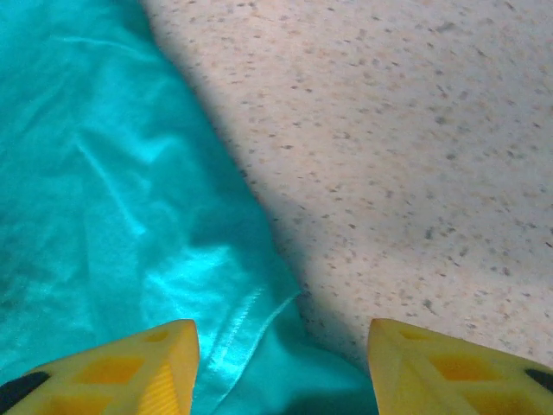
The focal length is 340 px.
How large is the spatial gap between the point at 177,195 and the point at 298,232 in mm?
64

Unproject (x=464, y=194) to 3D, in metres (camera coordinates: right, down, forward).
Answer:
(0.083, -0.007, 0.150)

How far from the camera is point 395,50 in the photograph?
0.537ft

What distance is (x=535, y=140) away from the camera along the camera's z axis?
14.3cm

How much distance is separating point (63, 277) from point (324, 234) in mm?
175

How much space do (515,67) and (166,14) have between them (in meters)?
0.195

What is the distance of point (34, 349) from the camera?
22.5 centimetres

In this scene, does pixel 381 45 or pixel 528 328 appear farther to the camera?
pixel 381 45

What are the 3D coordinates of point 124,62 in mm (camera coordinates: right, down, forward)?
(-87, -84, 191)

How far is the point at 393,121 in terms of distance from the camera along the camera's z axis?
16.2 centimetres

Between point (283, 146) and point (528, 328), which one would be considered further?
point (283, 146)

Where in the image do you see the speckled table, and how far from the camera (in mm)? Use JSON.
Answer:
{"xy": [415, 156], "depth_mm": 158}

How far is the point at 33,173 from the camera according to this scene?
0.236 metres

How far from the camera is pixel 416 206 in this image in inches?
6.15

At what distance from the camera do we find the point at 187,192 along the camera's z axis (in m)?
0.167

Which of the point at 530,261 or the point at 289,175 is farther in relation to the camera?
the point at 289,175

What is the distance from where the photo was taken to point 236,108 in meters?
0.190

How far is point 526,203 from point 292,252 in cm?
10.6
